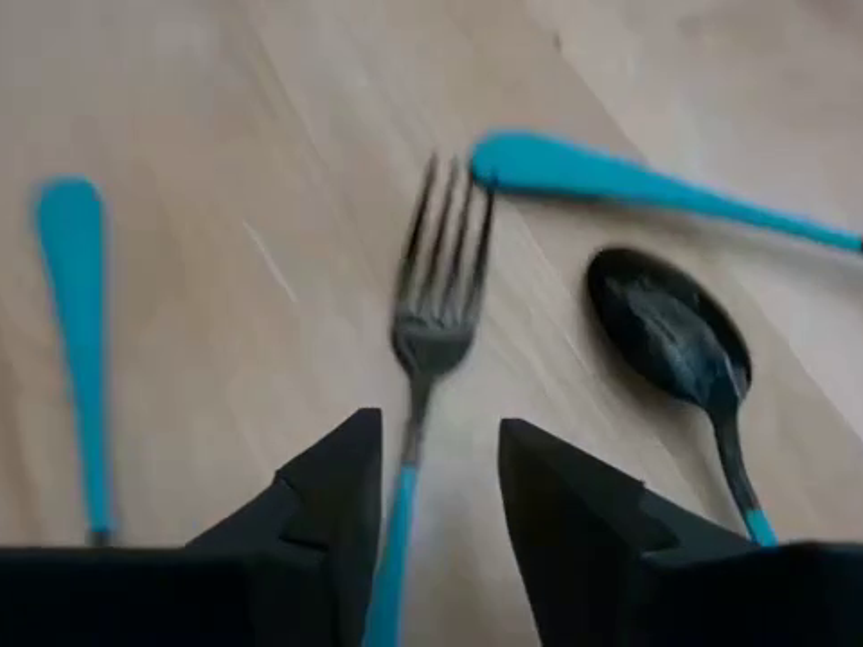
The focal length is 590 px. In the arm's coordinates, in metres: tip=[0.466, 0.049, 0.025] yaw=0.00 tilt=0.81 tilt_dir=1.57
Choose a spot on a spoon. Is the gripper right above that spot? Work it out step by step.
Spoon: pixel (676, 338)
Going straight down, the gripper lands at: (437, 463)
Gap right in the image ≈ 0.058 m
Gap up in the image ≈ 0.028 m
Image right, in the arm's axes = (cos(yaw), sin(yaw)) = (cos(0.00), sin(0.00)) = (1.000, 0.000)
Image up, in the arm's axes = (-sin(yaw), cos(yaw)) = (0.000, 1.000)
Move = gap right · image right + gap up · image up = 0.058 · (1.000, 0.000) + 0.028 · (0.000, 1.000) = (0.058, 0.028) m
New position = tip + move = (0.466, 0.049) + (0.058, 0.028) = (0.524, 0.077) m
Distance to move = √(0.058² + 0.028²) = 0.064 m
Lined up (within 0.02 m)? 0.064 ≥ 0.02, so no
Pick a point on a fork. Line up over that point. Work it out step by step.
Fork: pixel (441, 286)
Going straight down, the gripper lands at: (437, 463)
Gap right in the image ≈ 0.003 m
Gap up in the image ≈ 0.047 m
Image right, in the arm's axes = (cos(yaw), sin(yaw)) = (cos(0.00), sin(0.00)) = (1.000, 0.000)
Image up, in the arm's axes = (-sin(yaw), cos(yaw)) = (0.000, 1.000)
Move = gap right · image right + gap up · image up = 0.003 · (1.000, 0.000) + 0.047 · (0.000, 1.000) = (0.003, 0.047) m
New position = tip + move = (0.466, 0.049) + (0.003, 0.047) = (0.469, 0.096) m
Distance to move = √(0.003² + 0.047²) = 0.047 m
Lined up already (within 0.02 m)? 0.047 ≥ 0.02, so no
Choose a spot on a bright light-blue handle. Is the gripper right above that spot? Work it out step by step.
Bright light-blue handle: pixel (383, 617)
Going straight down, the gripper lands at: (437, 463)
Gap right in the image ≈ -0.012 m
Gap up in the image ≈ -0.032 m
Image right, in the arm's axes = (cos(yaw), sin(yaw)) = (cos(0.00), sin(0.00)) = (1.000, 0.000)
Image up, in the arm's axes = (-sin(yaw), cos(yaw)) = (0.000, 1.000)
Move = gap right · image right + gap up · image up = -0.012 · (1.000, 0.000) + (-0.032) · (0.000, 1.000) = (-0.012, -0.032) m
New position = tip + move = (0.466, 0.049) + (-0.012, -0.032) = (0.454, 0.017) m
Distance to move = √((-0.012)² + (-0.032)²) = 0.034 m
Lined up (within 0.02 m)? 0.034 ≥ 0.02, so no
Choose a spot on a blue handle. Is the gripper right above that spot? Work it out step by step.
Blue handle: pixel (69, 207)
Going straight down, the gripper lands at: (437, 463)
Gap right in the image ≈ -0.099 m
Gap up in the image ≈ 0.069 m
Image right, in the arm's axes = (cos(yaw), sin(yaw)) = (cos(0.00), sin(0.00)) = (1.000, 0.000)
Image up, in the arm's axes = (-sin(yaw), cos(yaw)) = (0.000, 1.000)
Move = gap right · image right + gap up · image up = -0.099 · (1.000, 0.000) + 0.069 · (0.000, 1.000) = (-0.099, 0.069) m
New position = tip + move = (0.466, 0.049) + (-0.099, 0.069) = (0.367, 0.118) m
Distance to move = √((-0.099)² + 0.069²) = 0.121 m
Lined up (within 0.02 m)? 0.121 ≥ 0.02, so no
